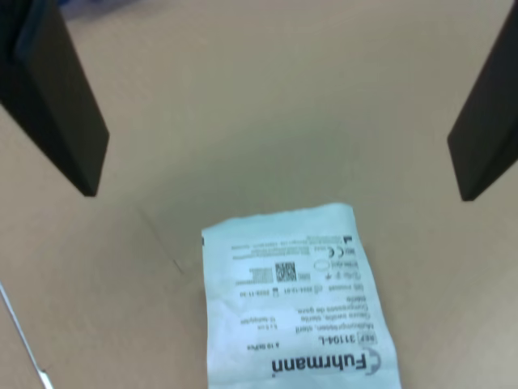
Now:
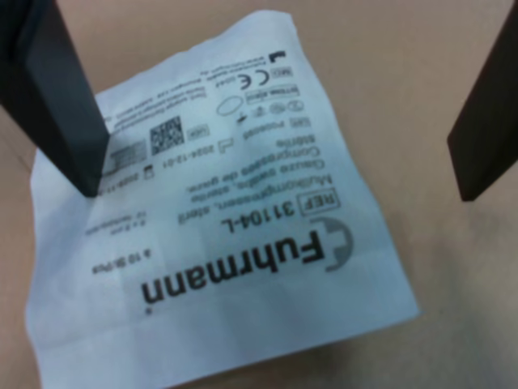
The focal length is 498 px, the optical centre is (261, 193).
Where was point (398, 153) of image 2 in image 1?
[408, 283]
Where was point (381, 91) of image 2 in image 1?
[401, 235]
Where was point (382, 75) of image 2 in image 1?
[403, 223]
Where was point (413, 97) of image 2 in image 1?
[422, 242]
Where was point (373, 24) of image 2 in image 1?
[401, 181]
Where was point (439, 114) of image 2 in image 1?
[437, 257]
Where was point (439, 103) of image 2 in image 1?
[438, 248]
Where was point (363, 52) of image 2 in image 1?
[392, 203]
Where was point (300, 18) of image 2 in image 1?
[352, 172]
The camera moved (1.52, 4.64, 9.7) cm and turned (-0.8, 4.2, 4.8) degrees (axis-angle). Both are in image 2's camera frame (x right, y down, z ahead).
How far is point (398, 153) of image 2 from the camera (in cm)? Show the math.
Match in image 1: (408, 283)
Lens distortion: small
Corrected for the turn = (408, 283) rotated by (0.8, -4.2, -4.8) degrees = (375, 263)
Disparity in y = 263 - 153 = 110 px
Pixels from centre = 263 - 193 = 70 px
Depth = (focal length · move down - pixels from centre · move ahead) / disparity = (498 · 4.64 - 70 · 9.7) / 110 = (2310.72 - 679) / 110 = 1631.72 / 110 = 14.8 cm
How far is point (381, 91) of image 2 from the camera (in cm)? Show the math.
Match in image 1: (401, 235)
Lens distortion: small
Corrected for the turn = (401, 235) rotated by (0.8, -4.2, -4.8) degrees = (365, 217)
Disparity in y = 217 - 91 = 126 px
Pixels from centre = 217 - 193 = 24 px
Depth = (focal length · move down - pixels from centre · move ahead) / disparity = (498 · 4.64 - 24 · 9.7) / 126 = (2310.72 - 232.8) / 126 = 2077.92 / 126 = 16.5 cm
